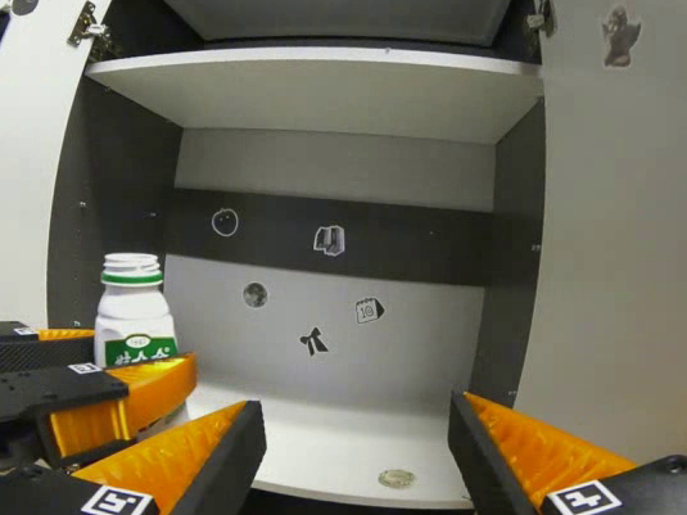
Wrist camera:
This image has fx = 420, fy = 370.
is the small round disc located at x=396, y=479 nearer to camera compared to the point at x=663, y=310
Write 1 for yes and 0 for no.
0

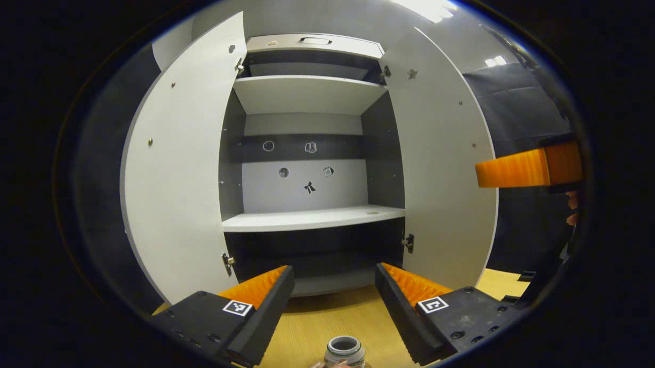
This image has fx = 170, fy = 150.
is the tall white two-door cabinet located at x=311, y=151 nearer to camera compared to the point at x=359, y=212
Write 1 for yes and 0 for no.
0

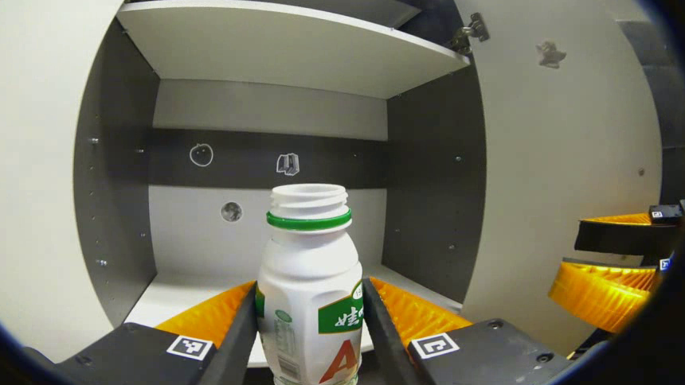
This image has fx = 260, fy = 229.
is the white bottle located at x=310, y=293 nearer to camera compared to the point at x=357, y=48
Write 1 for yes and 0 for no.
1

